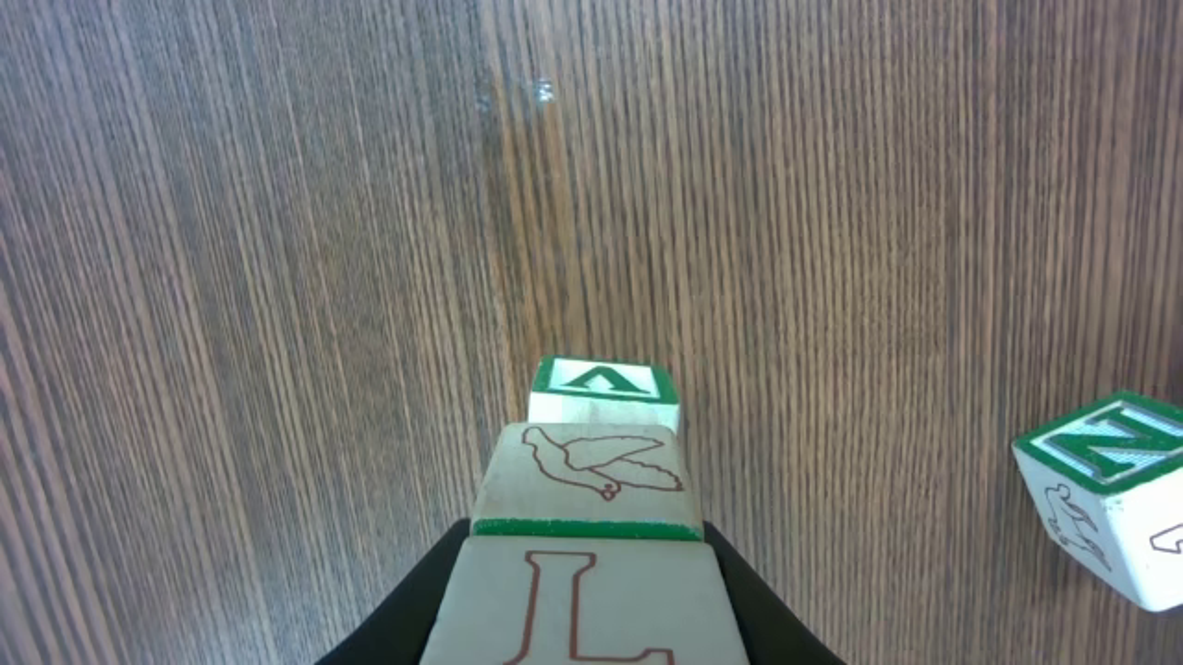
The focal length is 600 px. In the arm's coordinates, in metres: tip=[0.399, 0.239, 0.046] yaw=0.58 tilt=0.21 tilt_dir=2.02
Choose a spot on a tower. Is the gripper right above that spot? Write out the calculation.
Tower: at (588, 479)
Spot straight below the gripper: (580, 423)
Gap right in the image ≈ 0.000 m
Gap up in the image ≈ 0.014 m, after correcting for the viewing angle (in raw pixels, the point is below the landing spot)
Image right, in the arm's axes = (cos(yaw), sin(yaw)) = (cos(0.58), sin(0.58)) = (0.836, 0.548)
Image up, in the arm's axes = (-sin(yaw), cos(yaw)) = (-0.548, 0.836)
Move = gap right × image right + gap up × image up = 0.000 × (0.836, 0.548) + 0.014 × (-0.548, 0.836) = (-0.008, 0.012) m
Target = tip + move = (0.399, 0.239) + (-0.008, 0.012) = (0.391, 0.251) m
Distance to move = √((-0.008)² + 0.012²) = 0.014 m
Lined up (within 0.02 m)? 0.014 < 0.02, so yes
